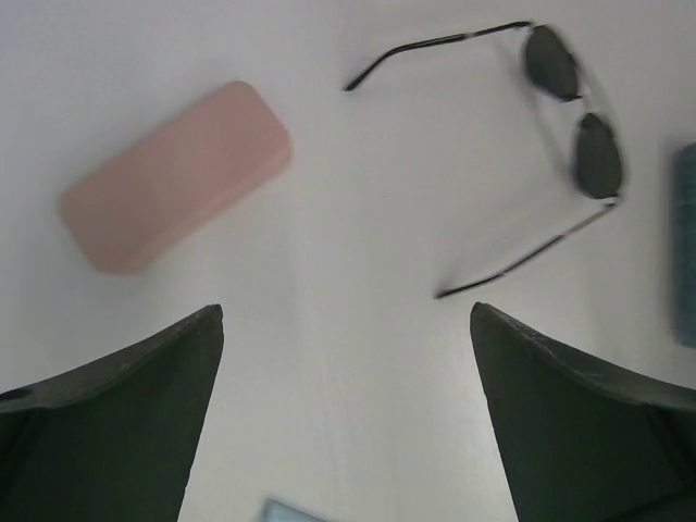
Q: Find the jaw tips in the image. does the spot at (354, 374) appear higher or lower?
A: Lower
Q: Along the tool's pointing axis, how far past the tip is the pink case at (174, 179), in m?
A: 0.151 m
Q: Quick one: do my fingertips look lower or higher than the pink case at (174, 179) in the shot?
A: Lower
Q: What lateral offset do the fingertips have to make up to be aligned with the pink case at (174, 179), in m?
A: Left 0.121 m
